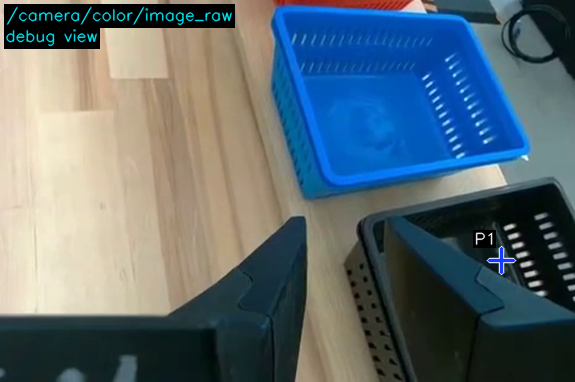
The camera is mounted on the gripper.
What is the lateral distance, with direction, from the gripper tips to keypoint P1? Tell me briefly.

Just about 0.124 m right.

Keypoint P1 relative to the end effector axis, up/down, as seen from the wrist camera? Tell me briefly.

0.110 m down in the wrist view.

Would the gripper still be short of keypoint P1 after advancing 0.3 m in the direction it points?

No.

